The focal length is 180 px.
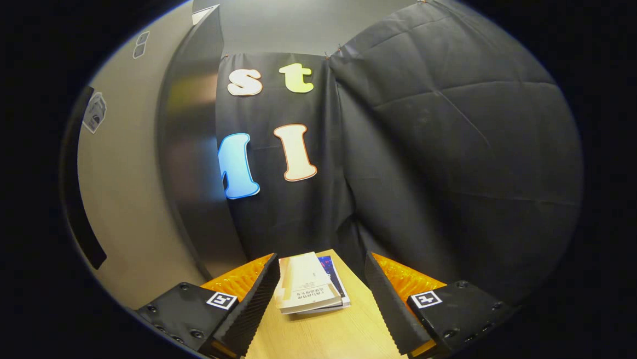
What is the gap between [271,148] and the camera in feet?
2.531

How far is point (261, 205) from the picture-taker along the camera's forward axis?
72.9 centimetres

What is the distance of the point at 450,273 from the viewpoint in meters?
0.408

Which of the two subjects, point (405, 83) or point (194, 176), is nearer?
point (194, 176)

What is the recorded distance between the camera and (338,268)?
0.617m

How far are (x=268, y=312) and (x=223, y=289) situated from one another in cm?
52.7

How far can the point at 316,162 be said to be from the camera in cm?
87.2

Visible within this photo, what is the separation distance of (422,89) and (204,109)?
25.86 inches

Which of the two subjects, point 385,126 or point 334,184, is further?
point 334,184

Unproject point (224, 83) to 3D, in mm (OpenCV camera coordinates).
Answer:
(-486, -560, 674)

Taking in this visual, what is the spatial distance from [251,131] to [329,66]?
0.740 m

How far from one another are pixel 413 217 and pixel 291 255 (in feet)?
1.939

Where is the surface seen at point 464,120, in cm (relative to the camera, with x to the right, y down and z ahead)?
(39.8, -18.6, 33.1)

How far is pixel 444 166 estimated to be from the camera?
1.395 feet

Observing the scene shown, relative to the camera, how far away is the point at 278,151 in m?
0.785

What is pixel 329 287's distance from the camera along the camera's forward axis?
0.393 metres

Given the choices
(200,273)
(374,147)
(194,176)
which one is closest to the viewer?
(200,273)

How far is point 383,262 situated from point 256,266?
0.321 ft

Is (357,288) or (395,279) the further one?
(357,288)

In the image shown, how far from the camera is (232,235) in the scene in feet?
1.571

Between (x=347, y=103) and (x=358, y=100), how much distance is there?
3.41 inches

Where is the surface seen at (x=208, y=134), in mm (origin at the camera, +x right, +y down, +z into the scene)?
(-302, -140, 398)

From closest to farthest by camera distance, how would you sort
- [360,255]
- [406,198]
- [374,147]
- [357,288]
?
[357,288] < [406,198] < [374,147] < [360,255]
